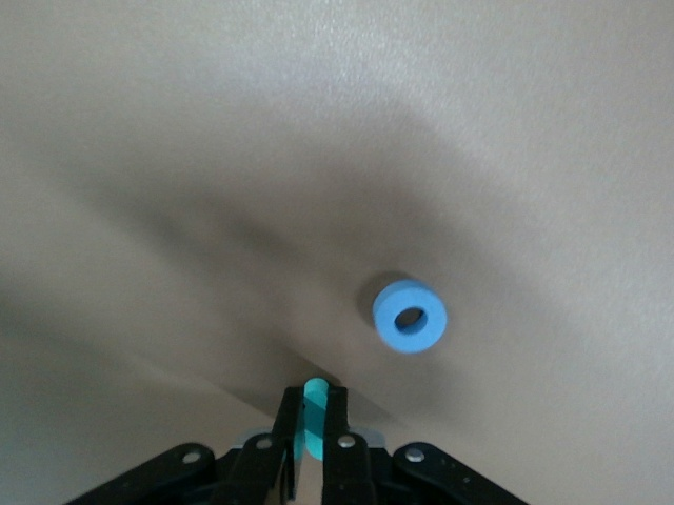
> depth from camera for the surface at (240, 322)
Answer in cm.
Approximately 14.8 centimetres.
> Depth of the surface at (492, 144) from the viewer in cm?
Approximately 13.0 centimetres.
> Estimate the distance between the camera and the surface at (497, 224). Answer in cm.
Approximately 13.8 centimetres.
> How far apart, point to point, are the surface at (497, 224) and the surface at (240, 322) in cm?
Approximately 9.7 centimetres.
> I'd like to know which is nearer the camera: the surface at (246, 89) or the surface at (51, 485).
The surface at (246, 89).
> What's the distance from my viewpoint to the surface at (487, 141) in cm?
Approximately 13.0 centimetres.
> Work out how far the surface at (156, 89) is from the camera's viewpoint. Answer in cm.
Approximately 12.5 centimetres.
> How far is the surface at (51, 485) located from the surface at (492, 144) in cm?
Approximately 22.0 centimetres.
